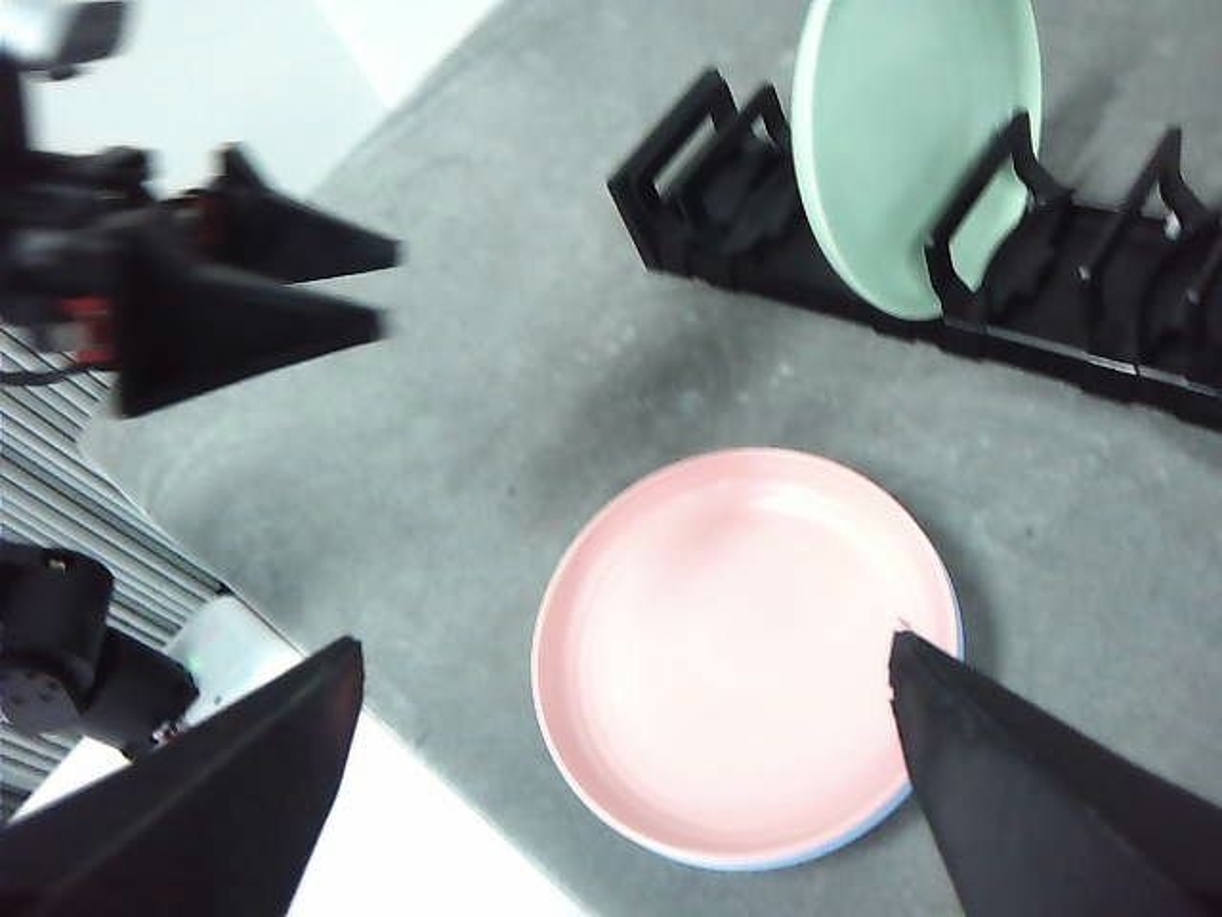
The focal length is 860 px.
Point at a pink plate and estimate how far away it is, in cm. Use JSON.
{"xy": [722, 612], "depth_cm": 44.1}
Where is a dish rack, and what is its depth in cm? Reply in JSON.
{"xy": [1096, 297], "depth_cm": 40.8}
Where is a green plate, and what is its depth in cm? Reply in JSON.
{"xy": [905, 85], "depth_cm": 44.8}
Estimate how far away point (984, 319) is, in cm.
46.2
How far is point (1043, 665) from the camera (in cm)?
37.6
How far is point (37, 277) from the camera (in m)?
0.295
